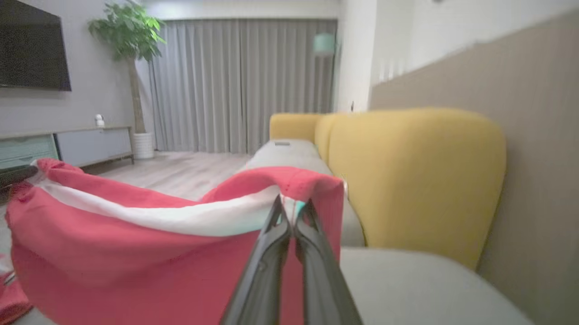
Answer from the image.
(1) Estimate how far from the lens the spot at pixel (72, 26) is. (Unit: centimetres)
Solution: 220 cm.
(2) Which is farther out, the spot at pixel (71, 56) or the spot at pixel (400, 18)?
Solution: The spot at pixel (71, 56).
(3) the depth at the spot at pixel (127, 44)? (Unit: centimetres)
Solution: 271 cm.
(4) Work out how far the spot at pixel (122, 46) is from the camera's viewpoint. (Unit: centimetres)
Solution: 269 cm.
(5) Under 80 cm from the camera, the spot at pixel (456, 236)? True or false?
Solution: True.
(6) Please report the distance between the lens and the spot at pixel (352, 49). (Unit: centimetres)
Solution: 232 cm.
